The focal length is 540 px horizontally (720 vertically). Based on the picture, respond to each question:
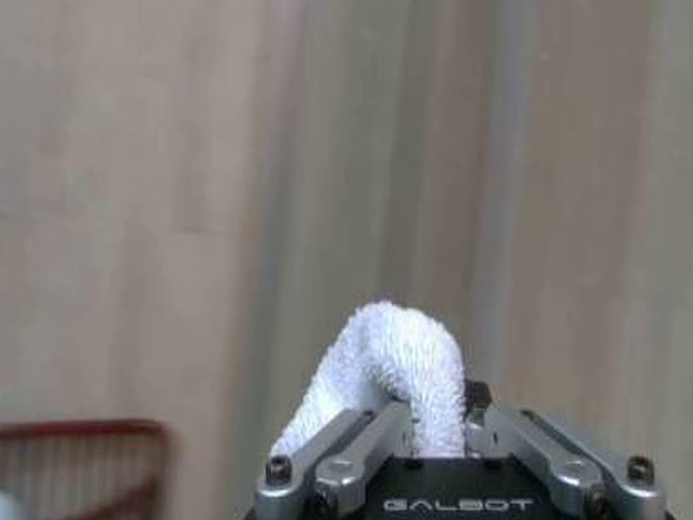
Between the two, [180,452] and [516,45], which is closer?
[180,452]

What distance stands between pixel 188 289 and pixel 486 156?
47.2 cm

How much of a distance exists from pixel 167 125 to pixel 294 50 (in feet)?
0.548

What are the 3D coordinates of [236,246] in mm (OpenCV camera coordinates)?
(-126, -13, 658)

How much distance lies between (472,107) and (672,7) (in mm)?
398

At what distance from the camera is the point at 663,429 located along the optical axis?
2.719 ft

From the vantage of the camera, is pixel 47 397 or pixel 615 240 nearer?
pixel 47 397

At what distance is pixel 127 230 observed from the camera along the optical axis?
0.662m

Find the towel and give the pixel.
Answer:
[394,367]

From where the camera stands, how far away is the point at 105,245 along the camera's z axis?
0.657 metres

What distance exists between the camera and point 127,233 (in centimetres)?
66.2

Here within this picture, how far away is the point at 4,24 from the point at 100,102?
0.348 ft

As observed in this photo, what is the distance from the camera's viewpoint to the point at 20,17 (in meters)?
0.612

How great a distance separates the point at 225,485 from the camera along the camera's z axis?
66.6 centimetres

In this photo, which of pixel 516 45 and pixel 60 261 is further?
pixel 516 45

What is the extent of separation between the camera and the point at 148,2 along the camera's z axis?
648 millimetres

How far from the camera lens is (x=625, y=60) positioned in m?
0.896

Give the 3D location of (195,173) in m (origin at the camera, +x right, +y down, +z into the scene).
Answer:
(-0.180, -0.080, 0.676)
